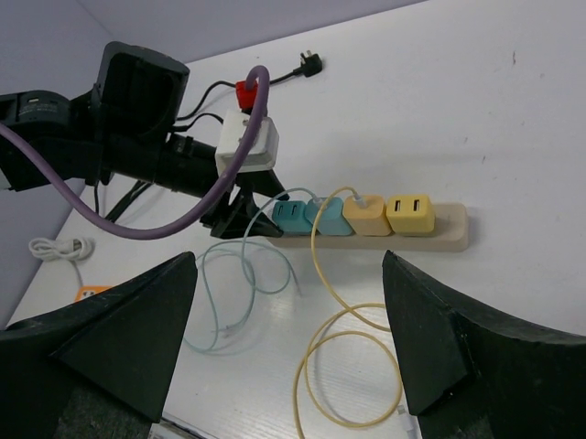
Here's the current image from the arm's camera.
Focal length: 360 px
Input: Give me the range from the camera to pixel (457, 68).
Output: ~20 in.
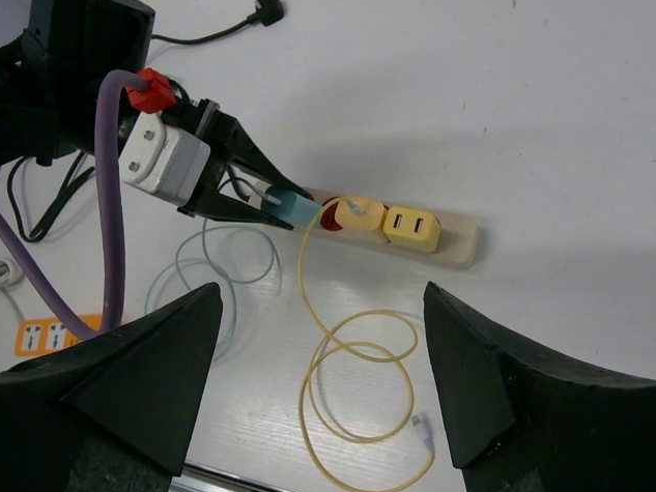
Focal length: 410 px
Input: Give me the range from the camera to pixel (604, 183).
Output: ~14 in.
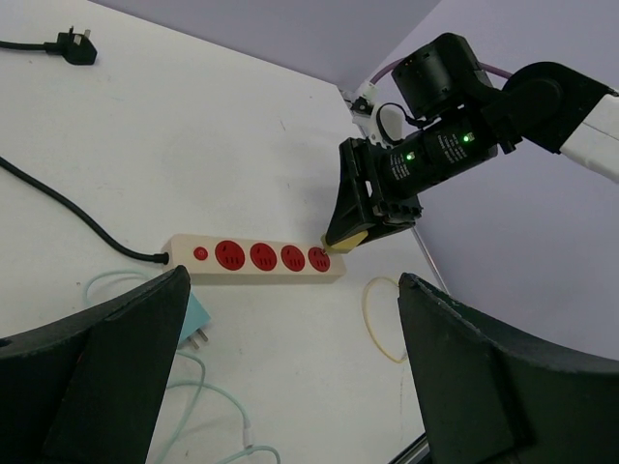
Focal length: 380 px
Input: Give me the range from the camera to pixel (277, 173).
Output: ~23 in.
